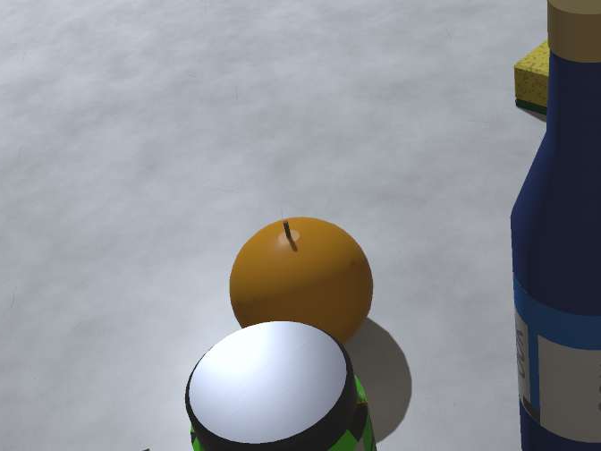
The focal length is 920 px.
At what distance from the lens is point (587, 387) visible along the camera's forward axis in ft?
1.213

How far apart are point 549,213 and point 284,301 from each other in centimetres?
17.1

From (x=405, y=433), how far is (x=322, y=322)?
0.227 feet

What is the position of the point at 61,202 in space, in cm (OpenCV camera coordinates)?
(-17.9, -1.7, 68.1)

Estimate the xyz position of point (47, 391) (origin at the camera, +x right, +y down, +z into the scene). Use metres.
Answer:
(-0.147, 0.096, 0.528)

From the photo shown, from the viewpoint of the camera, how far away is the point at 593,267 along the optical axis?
1.085 ft

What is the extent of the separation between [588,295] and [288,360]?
0.372ft

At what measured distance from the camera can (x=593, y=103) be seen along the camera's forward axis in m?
0.305

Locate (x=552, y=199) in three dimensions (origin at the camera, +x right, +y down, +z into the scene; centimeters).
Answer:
(9.0, -0.9, 33.1)

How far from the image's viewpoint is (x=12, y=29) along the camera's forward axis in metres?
0.956

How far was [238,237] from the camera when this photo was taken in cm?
61.0

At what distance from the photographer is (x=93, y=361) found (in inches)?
21.32

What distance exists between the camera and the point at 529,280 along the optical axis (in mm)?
354

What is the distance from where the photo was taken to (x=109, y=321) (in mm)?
567

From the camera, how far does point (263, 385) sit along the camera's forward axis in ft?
1.027

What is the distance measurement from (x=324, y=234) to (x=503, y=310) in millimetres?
114

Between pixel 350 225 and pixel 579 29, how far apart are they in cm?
31.9
